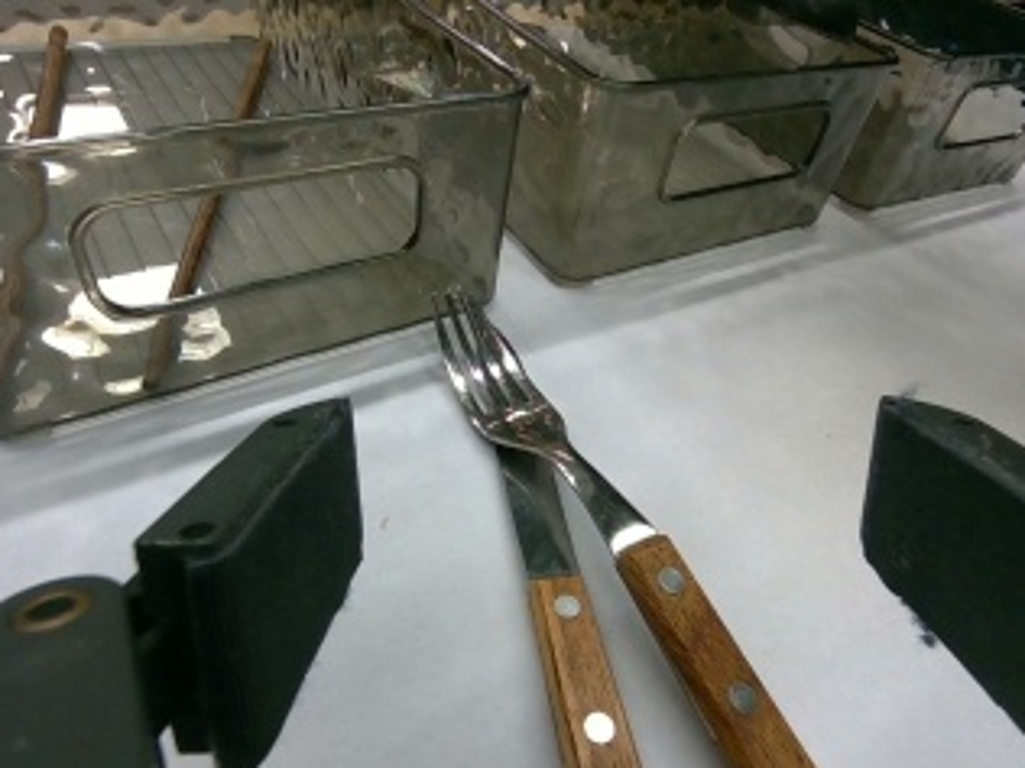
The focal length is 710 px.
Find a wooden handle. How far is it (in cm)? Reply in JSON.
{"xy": [760, 746], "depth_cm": 13.6}
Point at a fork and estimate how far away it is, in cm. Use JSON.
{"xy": [514, 413], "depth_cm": 20.7}
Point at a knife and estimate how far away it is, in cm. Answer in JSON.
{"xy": [578, 678], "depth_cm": 14.6}
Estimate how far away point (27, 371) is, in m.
0.16
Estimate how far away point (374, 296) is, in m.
0.21
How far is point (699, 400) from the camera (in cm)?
23.0
